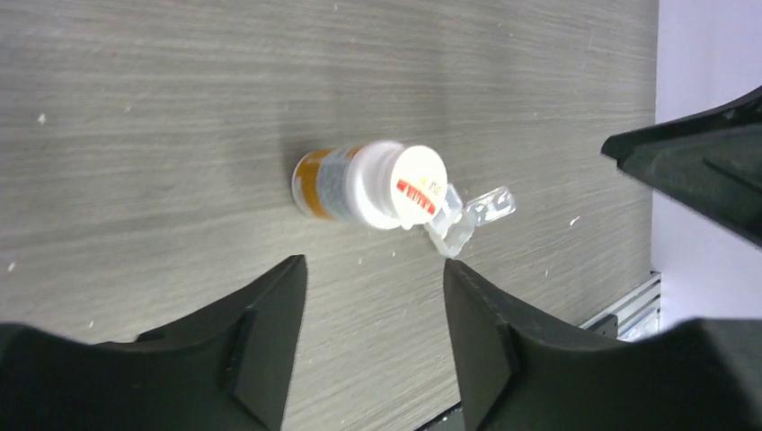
For the white bottle, the width is 45 mm.
The white bottle has a depth from the camera of 201 mm.
The camera is separated from the lid at <419, 172> by 200 mm.
